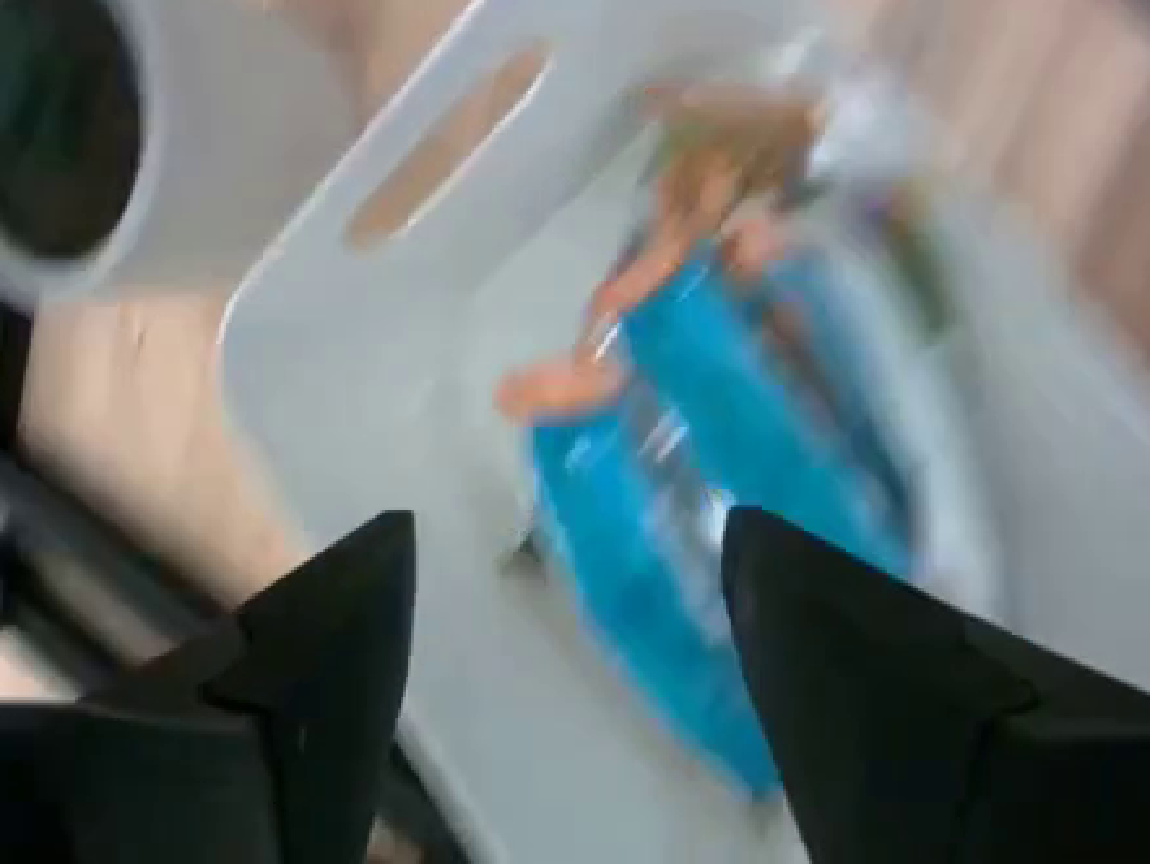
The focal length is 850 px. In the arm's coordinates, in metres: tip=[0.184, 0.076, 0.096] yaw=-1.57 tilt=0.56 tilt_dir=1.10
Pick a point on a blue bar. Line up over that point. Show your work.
Blue bar: pixel (708, 464)
Going straight down, the gripper lands at: (721, 464)
Gap right in the picture ≈ -0.003 m
Gap up in the picture ≈ 0.000 m
Picture right, in the arm's axes = (cos(yaw), sin(yaw)) = (cos(-1.57), sin(-1.57)) = (0.001, -1.000)
Picture up, in the arm's axes = (-sin(yaw), cos(yaw)) = (1.000, 0.001)
Move = gap right × picture right + gap up × picture up = -0.003 × (0.001, -1.000) + 0.000 × (1.000, 0.001) = (0.000, 0.003) m
Goal = tip + move = (0.184, 0.076) + (0.000, 0.003) = (0.184, 0.079) m
Distance to move = √(0.000² + 0.003²) = 0.003 m
Lined up before the move (within 0.02 m)? 0.003 < 0.02, so yes
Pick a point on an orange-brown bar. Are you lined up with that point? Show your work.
Orange-brown bar: pixel (685, 214)
Going straight down, the gripper lands at: (721, 464)
Gap right in the picture ≈ -0.011 m
Gap up in the picture ≈ 0.052 m
Picture right, in the arm's axes = (cos(yaw), sin(yaw)) = (cos(-1.57), sin(-1.57)) = (0.001, -1.000)
Picture up, in the arm's axes = (-sin(yaw), cos(yaw)) = (1.000, 0.001)
Move = gap right × picture right + gap up × picture up = -0.011 × (0.001, -1.000) + 0.052 × (1.000, 0.001) = (0.052, 0.011) m
Goal = tip + move = (0.184, 0.076) + (0.052, 0.011) = (0.236, 0.087) m
Distance to move = √(0.052² + 0.011²) = 0.053 m
Lined up (within 0.02 m)? 0.053 ≥ 0.02, so no
